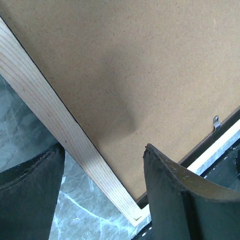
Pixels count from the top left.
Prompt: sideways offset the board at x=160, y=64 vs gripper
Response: Right by 4.0 cm

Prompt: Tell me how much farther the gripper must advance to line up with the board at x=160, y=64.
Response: Around 4.7 cm

